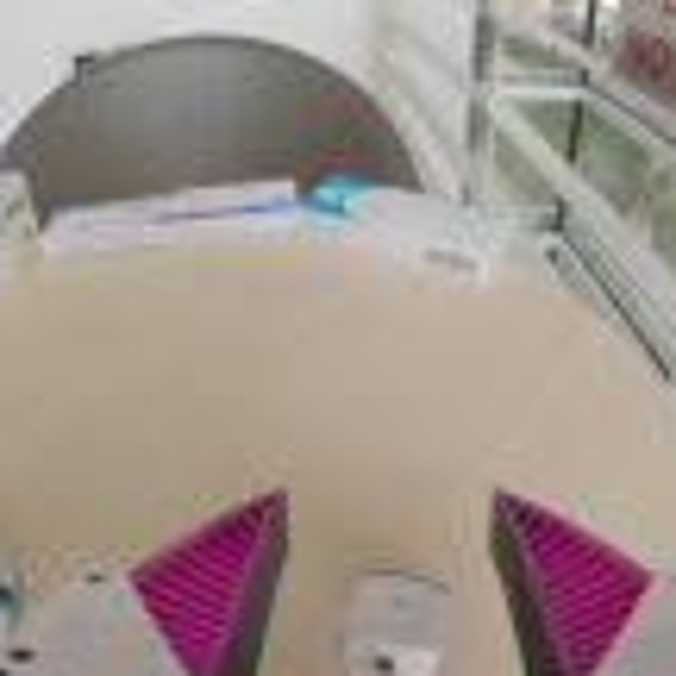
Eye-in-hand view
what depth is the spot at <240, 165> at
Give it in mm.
980
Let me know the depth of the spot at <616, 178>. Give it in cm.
213.1
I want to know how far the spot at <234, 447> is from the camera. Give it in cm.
27.2
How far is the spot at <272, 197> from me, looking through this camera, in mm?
432
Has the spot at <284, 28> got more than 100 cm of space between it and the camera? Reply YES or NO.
YES
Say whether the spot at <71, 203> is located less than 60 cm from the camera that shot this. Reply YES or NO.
NO
